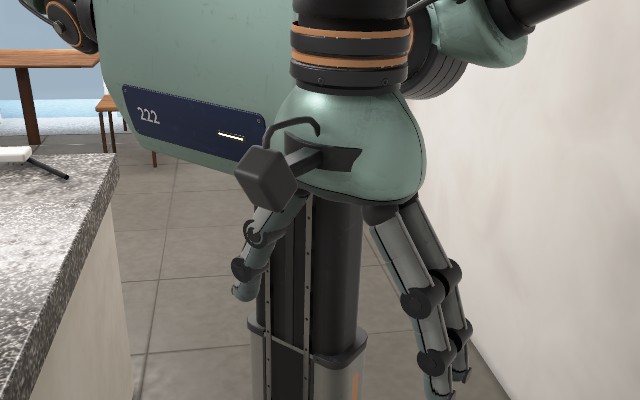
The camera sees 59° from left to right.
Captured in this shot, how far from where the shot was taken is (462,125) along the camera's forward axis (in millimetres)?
2530

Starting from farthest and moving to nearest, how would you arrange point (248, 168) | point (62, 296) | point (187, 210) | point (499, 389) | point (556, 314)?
point (187, 210) > point (499, 389) > point (556, 314) > point (62, 296) > point (248, 168)

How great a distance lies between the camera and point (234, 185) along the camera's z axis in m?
4.170

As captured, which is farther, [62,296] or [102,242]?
[102,242]

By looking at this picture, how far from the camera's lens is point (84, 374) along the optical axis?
4.739 feet

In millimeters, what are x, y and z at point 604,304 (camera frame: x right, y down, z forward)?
(825, 303, 1633)

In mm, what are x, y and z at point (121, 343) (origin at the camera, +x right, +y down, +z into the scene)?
(-692, 500, 1962)

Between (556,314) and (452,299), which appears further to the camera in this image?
(556,314)

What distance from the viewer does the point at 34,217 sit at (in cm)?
141.2

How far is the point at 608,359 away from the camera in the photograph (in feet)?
5.337

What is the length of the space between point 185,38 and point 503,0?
0.332m

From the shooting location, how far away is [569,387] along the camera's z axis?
182.0 centimetres

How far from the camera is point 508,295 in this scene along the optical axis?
218.7 centimetres

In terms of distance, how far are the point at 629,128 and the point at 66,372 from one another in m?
1.536

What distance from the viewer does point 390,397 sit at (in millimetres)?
2197

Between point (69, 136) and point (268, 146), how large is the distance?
5.442 meters

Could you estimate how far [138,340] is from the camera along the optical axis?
8.125 feet

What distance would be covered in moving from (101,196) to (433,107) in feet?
5.898

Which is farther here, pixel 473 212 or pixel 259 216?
pixel 473 212

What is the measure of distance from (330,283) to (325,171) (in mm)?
605

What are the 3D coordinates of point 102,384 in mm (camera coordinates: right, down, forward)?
(-634, 538, 1643)

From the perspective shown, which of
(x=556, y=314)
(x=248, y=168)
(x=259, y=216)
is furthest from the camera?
(x=556, y=314)

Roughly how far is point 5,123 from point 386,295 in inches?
174.98
